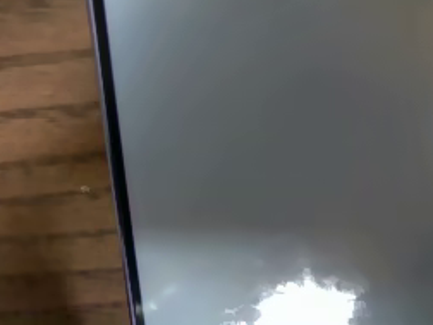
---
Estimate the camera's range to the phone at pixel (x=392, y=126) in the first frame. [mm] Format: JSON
{"answer_mm": 69}
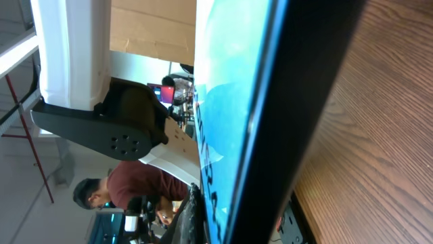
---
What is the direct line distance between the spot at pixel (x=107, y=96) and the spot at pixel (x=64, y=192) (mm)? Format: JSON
{"answer_mm": 4347}
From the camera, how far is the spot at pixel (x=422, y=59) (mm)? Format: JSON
{"answer_mm": 264}
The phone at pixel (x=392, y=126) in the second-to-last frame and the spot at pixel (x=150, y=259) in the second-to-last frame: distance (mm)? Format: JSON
{"answer_mm": 40}
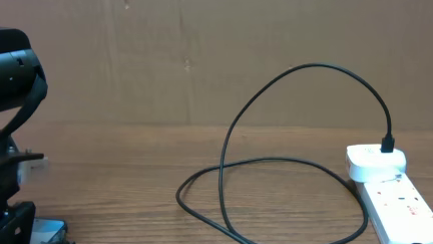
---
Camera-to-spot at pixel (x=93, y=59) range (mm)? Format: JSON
{"answer_mm": 641}
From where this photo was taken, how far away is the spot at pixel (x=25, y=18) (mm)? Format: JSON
{"answer_mm": 635}
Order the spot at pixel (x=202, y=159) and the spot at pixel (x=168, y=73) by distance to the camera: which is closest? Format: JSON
{"answer": "spot at pixel (x=202, y=159)"}
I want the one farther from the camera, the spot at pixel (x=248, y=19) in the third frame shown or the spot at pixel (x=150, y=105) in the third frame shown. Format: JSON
{"answer": "spot at pixel (x=150, y=105) in the third frame shown"}
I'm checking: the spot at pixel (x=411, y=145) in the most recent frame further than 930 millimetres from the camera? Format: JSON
{"answer": false}
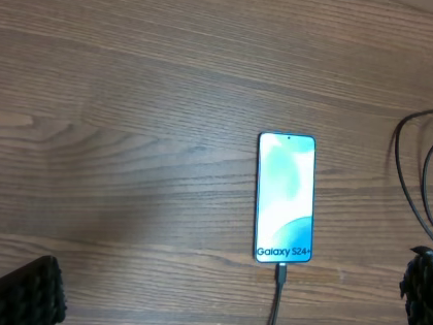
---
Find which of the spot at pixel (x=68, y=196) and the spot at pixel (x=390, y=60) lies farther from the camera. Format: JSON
{"answer": "spot at pixel (x=390, y=60)"}
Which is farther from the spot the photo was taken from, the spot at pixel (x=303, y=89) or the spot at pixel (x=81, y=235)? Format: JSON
{"answer": "spot at pixel (x=303, y=89)"}
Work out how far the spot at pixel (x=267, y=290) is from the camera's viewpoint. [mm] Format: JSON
{"answer_mm": 410}
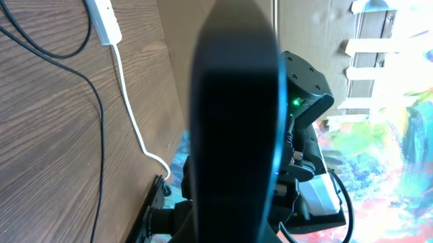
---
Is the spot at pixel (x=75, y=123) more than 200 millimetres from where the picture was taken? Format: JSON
{"answer": true}
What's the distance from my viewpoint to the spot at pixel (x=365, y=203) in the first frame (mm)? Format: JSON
{"answer_mm": 74}
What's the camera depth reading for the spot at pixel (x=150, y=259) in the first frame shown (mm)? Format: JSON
{"answer_mm": 85}
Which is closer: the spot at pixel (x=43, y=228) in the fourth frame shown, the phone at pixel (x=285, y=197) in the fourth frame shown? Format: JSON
{"answer": "spot at pixel (x=43, y=228) in the fourth frame shown"}
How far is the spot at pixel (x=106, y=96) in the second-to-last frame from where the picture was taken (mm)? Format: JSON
{"answer_mm": 373}
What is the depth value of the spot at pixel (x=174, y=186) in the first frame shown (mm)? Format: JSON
{"answer_mm": 80}
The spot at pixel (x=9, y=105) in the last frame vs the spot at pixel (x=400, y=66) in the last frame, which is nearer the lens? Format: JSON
{"answer": "spot at pixel (x=9, y=105) in the last frame"}
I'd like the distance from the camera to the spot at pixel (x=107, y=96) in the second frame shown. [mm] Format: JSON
{"answer_mm": 262}
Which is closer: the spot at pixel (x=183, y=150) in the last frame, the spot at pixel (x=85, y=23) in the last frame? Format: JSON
{"answer": "spot at pixel (x=85, y=23) in the last frame"}
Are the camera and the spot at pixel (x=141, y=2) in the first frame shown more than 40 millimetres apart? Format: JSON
{"answer": true}
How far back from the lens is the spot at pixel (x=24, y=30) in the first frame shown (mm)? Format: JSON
{"answer_mm": 84}
